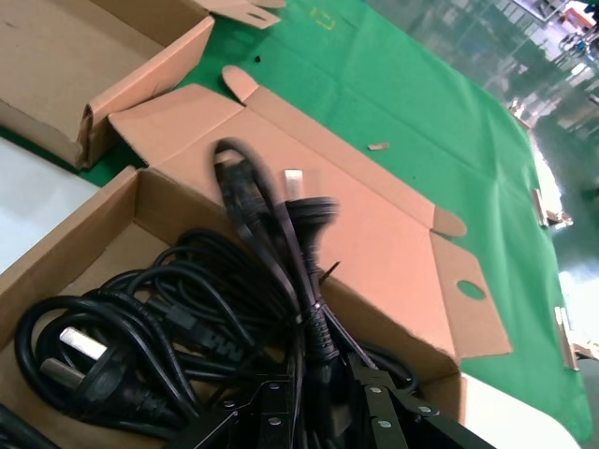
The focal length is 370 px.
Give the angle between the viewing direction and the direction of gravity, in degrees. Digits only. 41
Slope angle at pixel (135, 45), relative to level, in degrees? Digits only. 2
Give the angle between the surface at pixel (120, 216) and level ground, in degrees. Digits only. 83
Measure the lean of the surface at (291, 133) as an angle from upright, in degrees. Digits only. 82
